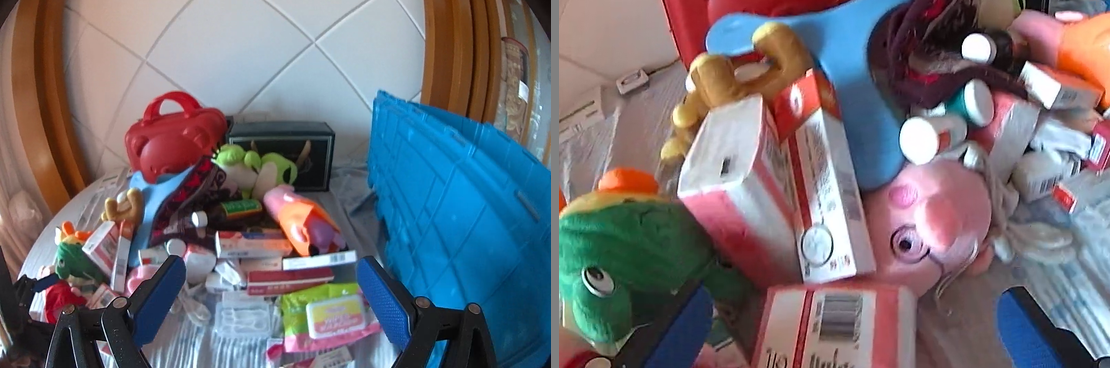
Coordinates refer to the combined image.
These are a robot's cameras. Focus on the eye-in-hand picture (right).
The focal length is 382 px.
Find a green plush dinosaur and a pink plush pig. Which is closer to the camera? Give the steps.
Green plush dinosaur: at (615, 246), depth ≈ 17.9 cm
Pink plush pig: at (933, 221), depth ≈ 21.2 cm
Comparison: 17.9 < 21.2
Closer to the camera: green plush dinosaur
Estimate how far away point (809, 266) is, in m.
0.226
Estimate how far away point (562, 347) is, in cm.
15.0
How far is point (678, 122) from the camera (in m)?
0.272
